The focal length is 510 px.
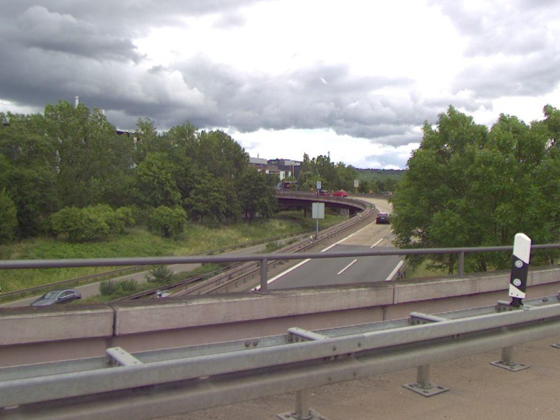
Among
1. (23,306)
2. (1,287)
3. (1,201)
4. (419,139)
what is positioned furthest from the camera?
(1,201)

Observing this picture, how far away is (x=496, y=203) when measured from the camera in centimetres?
1755

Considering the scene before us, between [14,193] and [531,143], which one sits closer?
[531,143]

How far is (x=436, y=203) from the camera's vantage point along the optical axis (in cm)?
2340

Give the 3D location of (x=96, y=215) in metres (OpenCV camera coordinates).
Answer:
(-25.19, 0.78, 68.83)

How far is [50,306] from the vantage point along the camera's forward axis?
33.5 metres

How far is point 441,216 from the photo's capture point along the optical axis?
744 inches

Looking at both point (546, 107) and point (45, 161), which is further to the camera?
point (45, 161)

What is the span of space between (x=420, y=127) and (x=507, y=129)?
3.37 meters

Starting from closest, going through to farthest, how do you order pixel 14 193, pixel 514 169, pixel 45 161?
pixel 514 169 → pixel 14 193 → pixel 45 161

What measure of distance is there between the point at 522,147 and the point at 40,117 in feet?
243

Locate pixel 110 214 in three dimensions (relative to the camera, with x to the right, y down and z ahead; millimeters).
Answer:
(-24384, 651, 72134)

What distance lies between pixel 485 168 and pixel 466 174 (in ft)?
4.19

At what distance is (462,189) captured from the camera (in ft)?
70.1

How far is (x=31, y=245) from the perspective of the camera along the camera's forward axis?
58840mm

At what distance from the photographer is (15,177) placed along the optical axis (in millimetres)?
61977

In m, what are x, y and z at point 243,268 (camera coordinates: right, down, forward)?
(-2.43, 3.72, 33.92)

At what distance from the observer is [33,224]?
76.6m

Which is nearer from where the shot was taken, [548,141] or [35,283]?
[548,141]

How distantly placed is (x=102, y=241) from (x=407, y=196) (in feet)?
178

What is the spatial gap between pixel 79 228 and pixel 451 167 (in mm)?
57141

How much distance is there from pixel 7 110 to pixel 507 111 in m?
76.2

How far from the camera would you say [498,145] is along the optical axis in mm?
18458
